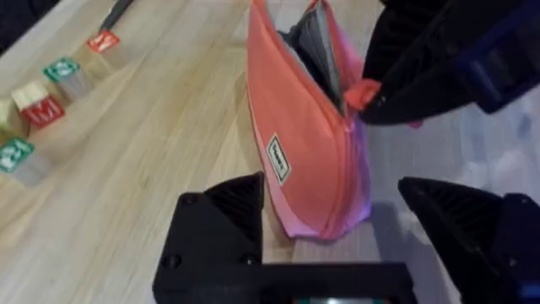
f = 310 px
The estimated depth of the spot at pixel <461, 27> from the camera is 0.108 m.
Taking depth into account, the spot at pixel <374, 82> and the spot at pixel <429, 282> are 0.164 m apart.
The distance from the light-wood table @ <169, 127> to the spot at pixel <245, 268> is 0.251 m.
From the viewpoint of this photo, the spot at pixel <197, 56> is 0.373 m away.
